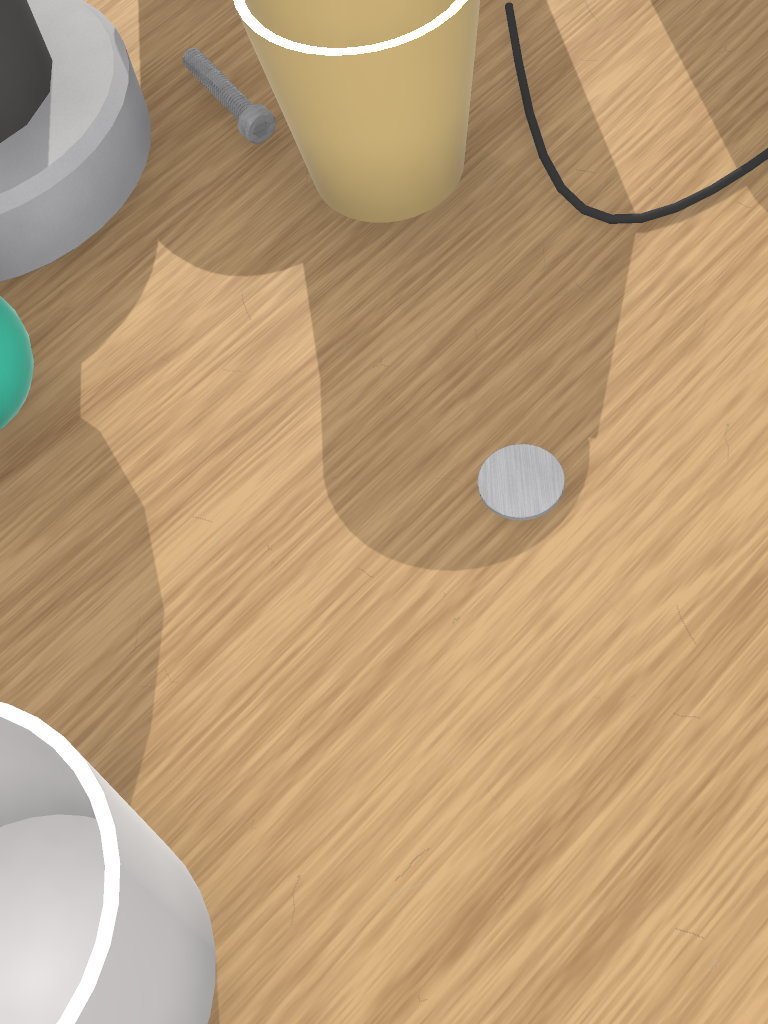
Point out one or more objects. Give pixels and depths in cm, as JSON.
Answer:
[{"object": "coin", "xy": [521, 482], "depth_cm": 36.2}]

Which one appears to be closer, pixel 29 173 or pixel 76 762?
pixel 76 762

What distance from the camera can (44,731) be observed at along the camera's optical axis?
258 mm

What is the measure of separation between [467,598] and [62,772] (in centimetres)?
11.8

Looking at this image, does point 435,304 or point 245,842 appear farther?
point 435,304

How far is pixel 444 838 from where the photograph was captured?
1.032 feet

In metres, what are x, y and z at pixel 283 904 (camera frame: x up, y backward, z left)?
(-0.096, -0.311, 0.025)

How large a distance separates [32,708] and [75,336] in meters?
0.129

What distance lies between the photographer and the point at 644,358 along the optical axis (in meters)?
0.381

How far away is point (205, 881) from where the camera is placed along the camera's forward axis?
317 millimetres

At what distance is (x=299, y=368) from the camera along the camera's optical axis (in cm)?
39.5

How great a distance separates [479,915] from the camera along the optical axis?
304 millimetres

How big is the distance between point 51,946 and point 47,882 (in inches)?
0.62

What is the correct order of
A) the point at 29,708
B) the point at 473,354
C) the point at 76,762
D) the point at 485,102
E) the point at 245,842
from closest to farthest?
1. the point at 76,762
2. the point at 245,842
3. the point at 29,708
4. the point at 473,354
5. the point at 485,102

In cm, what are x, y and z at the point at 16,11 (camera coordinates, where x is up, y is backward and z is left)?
(15.6, -39.7, 11.5)

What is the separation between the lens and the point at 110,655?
0.352 metres

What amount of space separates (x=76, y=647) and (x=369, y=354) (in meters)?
0.125

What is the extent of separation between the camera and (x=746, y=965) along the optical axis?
0.955 ft
